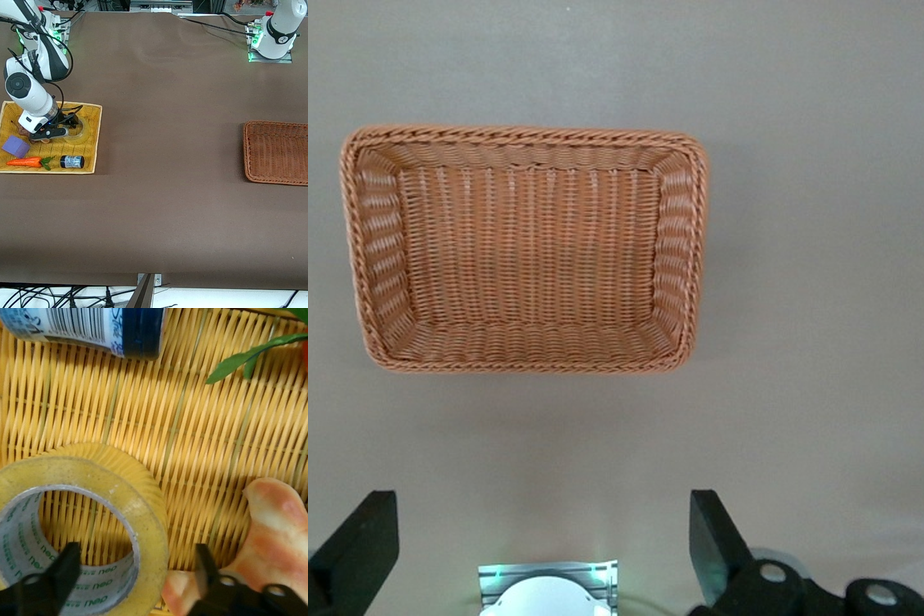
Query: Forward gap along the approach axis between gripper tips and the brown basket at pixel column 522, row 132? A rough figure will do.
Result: 307 mm
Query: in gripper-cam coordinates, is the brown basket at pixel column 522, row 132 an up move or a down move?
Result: up
